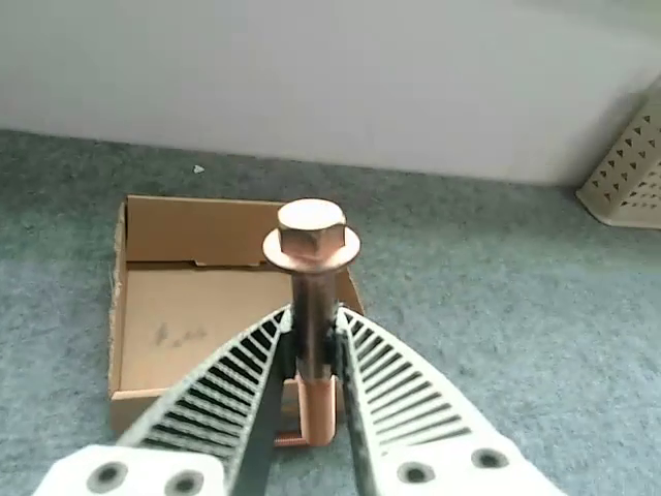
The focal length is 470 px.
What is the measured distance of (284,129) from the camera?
479 mm

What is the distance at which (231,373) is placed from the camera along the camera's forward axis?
0.335 feet

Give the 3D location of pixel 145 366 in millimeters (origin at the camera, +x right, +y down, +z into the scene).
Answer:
(-117, 75, 295)

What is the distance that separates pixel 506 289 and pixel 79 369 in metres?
0.363

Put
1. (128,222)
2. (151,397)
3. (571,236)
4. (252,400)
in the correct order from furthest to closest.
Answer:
(571,236)
(128,222)
(151,397)
(252,400)

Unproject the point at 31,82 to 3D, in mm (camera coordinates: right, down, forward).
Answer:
(-253, -140, 394)

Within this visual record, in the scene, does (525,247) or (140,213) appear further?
(525,247)

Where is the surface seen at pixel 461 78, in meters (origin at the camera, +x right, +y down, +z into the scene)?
(0.134, -0.173, 0.479)

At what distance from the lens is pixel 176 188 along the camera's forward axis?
0.425 m

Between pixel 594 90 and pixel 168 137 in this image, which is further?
pixel 594 90

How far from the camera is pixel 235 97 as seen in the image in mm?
443

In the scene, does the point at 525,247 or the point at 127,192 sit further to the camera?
the point at 525,247

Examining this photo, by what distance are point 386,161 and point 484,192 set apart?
0.426ft

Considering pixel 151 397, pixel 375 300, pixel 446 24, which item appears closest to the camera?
pixel 151 397

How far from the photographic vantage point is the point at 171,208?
0.334 meters

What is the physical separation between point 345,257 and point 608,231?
58.5 cm

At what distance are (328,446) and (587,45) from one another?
46.6 centimetres

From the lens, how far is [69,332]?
0.301 m

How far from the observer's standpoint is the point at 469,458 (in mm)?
75

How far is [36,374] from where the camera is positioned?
0.277 metres

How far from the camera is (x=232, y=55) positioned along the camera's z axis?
1.358 ft

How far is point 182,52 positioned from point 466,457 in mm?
412

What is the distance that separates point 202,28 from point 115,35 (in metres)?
0.070
